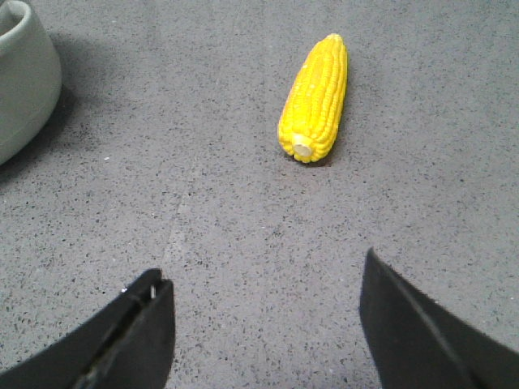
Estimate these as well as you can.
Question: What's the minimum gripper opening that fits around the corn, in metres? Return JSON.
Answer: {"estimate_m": 0.049}

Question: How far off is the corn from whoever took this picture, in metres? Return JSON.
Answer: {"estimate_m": 0.337}

